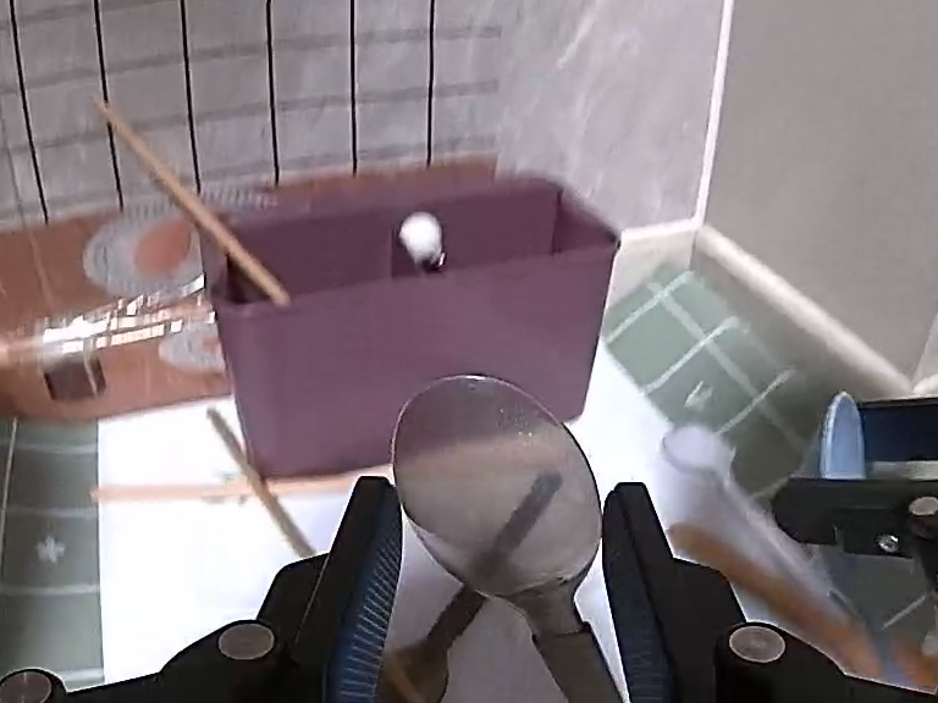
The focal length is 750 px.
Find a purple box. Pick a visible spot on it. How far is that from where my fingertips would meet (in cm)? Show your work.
Where the fingertips would meet: at (494, 496), depth ≈ 13.1 cm
Purple box: at (327, 370), depth ≈ 31.3 cm
Ahead = object depth - fingertip depth = 31.3 - 13.1 = 18.2 cm
Right of the fingertips ≈ -7.1 cm
Down from the fingertips ≈ -0.5 cm
Distance = sqrt(ahead^2 + right^2 + down^2) = sqrt(18.2^2 + (-7.1)^2 + (-0.5)^2) = 19.5 cm
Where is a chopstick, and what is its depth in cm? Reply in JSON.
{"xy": [165, 177], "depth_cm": 31.3}
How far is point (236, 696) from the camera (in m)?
0.061
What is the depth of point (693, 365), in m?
0.416
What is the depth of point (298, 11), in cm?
32.2
